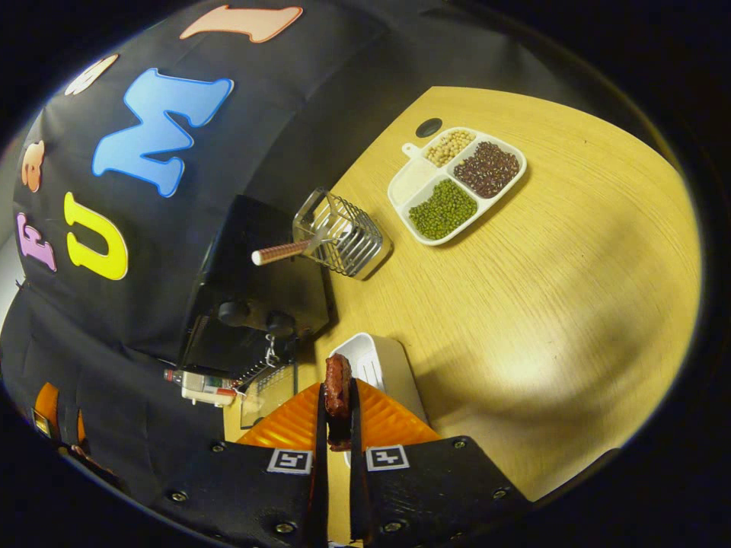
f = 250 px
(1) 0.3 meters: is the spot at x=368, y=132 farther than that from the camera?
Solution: Yes.
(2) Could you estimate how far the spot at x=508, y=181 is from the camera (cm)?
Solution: 18.2 centimeters.
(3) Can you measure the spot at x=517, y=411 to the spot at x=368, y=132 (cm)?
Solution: 52.1 centimeters.
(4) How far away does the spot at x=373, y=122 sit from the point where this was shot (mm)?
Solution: 395 millimeters.
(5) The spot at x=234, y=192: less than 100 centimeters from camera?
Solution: Yes.
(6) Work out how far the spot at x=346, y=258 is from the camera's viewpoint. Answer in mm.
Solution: 302 millimeters.
